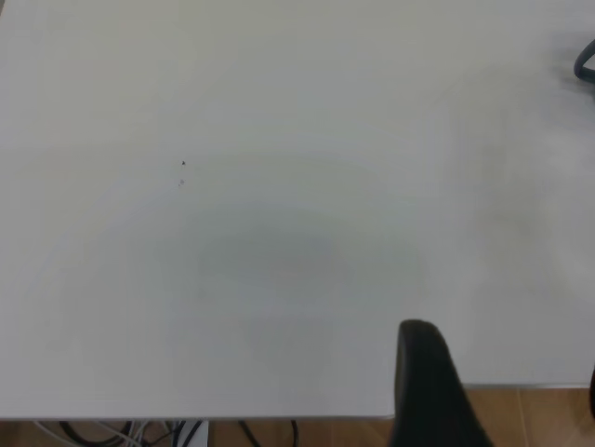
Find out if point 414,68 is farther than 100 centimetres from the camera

Nope

